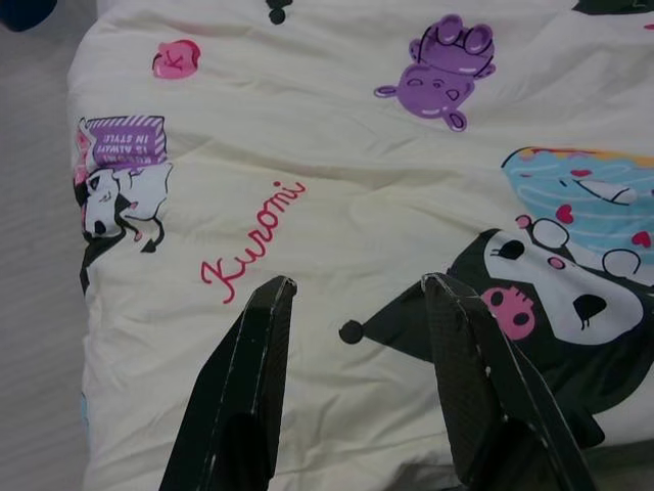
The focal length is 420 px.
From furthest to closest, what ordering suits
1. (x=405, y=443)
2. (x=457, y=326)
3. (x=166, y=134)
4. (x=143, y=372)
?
(x=166, y=134), (x=143, y=372), (x=405, y=443), (x=457, y=326)

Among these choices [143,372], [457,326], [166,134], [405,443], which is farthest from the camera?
[166,134]

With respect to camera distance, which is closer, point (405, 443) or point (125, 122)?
point (405, 443)

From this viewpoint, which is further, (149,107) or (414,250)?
(149,107)

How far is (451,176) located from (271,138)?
0.584ft

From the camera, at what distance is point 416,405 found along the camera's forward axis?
0.968 ft

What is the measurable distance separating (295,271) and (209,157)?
16.1 centimetres

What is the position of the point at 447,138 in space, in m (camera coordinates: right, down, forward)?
(0.105, -0.098, 0.381)

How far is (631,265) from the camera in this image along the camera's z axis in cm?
29.3

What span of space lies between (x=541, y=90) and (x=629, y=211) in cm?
14.1

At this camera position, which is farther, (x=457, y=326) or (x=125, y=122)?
(x=125, y=122)

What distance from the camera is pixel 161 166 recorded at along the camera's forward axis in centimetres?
43.6

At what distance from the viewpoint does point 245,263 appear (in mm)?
369

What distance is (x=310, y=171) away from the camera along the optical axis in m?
0.395

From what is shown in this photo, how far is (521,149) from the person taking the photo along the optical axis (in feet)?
1.167

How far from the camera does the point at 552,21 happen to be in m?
0.389

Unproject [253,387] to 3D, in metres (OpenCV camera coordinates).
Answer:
(-0.013, 0.024, 0.071)

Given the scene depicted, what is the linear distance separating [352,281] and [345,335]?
0.043 metres

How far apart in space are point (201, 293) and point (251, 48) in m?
0.280

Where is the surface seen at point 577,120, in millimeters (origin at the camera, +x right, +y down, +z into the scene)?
(212, -109, 361)

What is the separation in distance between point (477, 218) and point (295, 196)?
159mm

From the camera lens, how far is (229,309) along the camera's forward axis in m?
0.357

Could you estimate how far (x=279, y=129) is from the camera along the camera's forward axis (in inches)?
16.50
